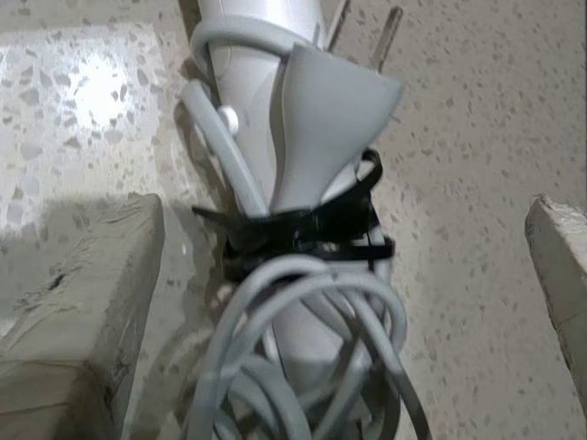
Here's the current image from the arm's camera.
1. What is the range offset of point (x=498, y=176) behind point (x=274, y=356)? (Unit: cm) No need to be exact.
9 centimeters
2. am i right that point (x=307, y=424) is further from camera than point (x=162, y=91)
no
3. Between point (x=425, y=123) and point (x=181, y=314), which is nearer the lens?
point (x=181, y=314)
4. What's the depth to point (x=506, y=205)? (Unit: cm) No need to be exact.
24 centimeters
